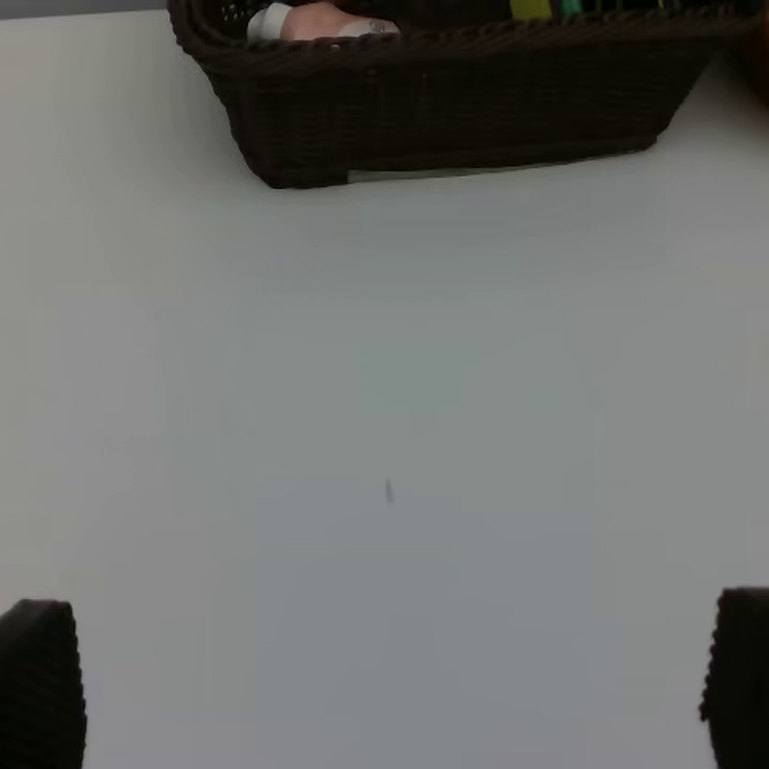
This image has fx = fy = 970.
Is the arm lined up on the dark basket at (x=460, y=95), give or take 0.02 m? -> No.
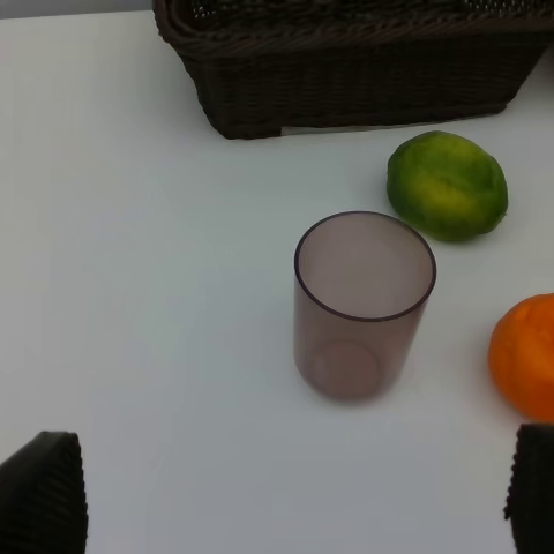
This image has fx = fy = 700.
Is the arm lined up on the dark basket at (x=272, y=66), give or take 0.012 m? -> No.
